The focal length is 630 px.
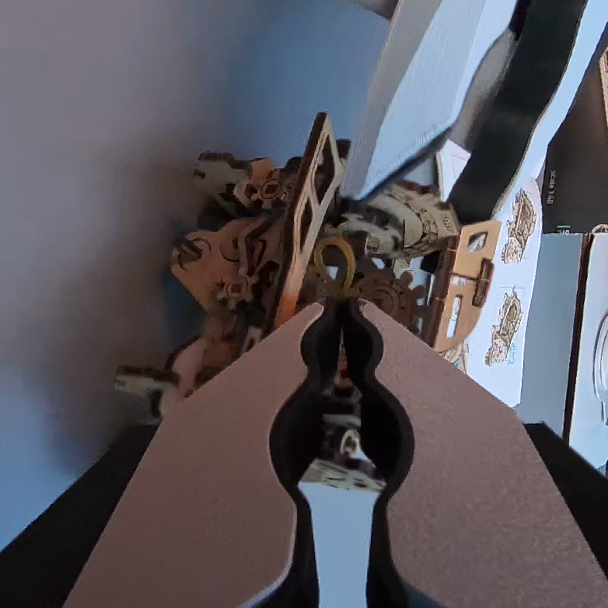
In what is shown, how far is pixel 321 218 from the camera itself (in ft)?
0.495

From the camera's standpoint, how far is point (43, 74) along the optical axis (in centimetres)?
16.0

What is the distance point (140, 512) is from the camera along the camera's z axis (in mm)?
81

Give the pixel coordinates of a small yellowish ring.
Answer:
(334, 262)

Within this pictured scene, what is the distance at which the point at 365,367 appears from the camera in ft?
0.381

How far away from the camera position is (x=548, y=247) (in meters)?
0.444

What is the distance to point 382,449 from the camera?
10.3 cm

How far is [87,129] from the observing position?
16.9 centimetres

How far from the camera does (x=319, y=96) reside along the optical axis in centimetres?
23.9
